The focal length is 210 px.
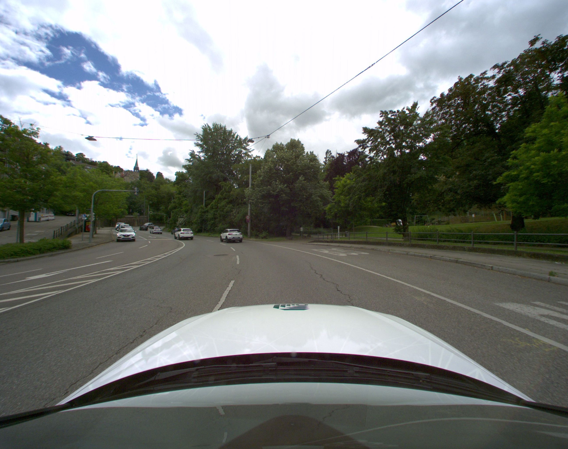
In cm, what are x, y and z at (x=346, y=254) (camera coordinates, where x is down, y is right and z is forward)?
(165, 308, 1118)

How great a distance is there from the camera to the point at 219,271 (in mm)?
7638

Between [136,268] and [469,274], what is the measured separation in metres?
11.9

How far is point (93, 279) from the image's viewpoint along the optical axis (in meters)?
7.10

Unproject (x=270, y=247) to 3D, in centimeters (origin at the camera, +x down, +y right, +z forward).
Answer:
(192, -144, 1728)

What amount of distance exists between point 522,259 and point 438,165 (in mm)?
11000

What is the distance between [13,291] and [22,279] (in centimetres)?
246

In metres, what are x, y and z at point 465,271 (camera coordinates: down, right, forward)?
(1.44, 5.31, 6.37)

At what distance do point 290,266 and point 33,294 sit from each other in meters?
7.25

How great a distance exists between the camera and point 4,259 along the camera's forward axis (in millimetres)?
12617

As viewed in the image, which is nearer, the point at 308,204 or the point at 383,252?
the point at 383,252

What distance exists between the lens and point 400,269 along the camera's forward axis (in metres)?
6.99

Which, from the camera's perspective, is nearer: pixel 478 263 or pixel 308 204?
pixel 478 263

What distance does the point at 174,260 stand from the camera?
1113cm

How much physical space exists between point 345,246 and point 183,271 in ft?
37.6

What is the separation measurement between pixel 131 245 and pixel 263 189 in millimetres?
15080

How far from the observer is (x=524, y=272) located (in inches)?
223

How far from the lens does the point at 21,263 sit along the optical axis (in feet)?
39.4

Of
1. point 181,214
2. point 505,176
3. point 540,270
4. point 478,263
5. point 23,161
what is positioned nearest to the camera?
point 540,270

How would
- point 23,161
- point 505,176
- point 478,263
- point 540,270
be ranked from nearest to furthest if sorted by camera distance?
point 540,270, point 478,263, point 505,176, point 23,161

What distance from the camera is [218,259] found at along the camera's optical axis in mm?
10921

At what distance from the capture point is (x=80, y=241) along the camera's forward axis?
2258 cm
